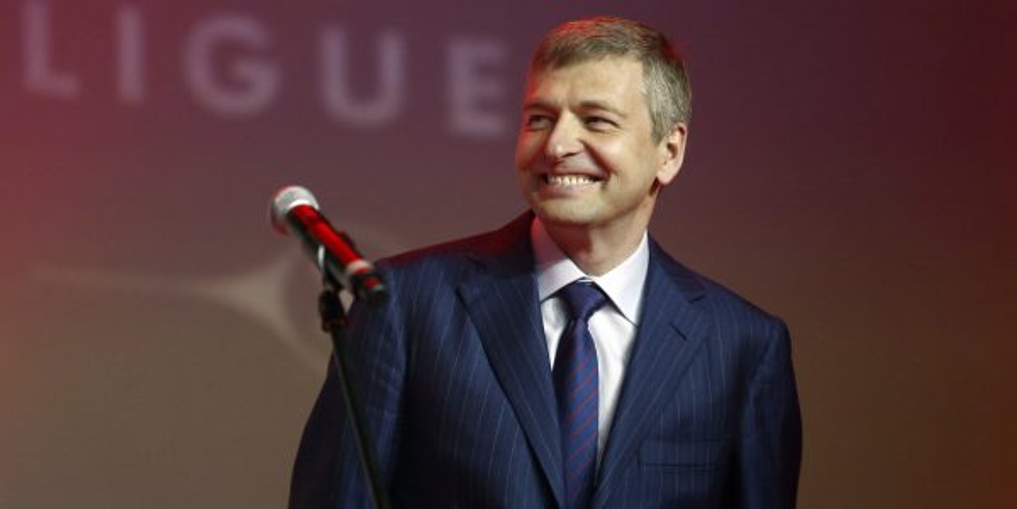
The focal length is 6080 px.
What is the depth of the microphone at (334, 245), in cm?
606.4
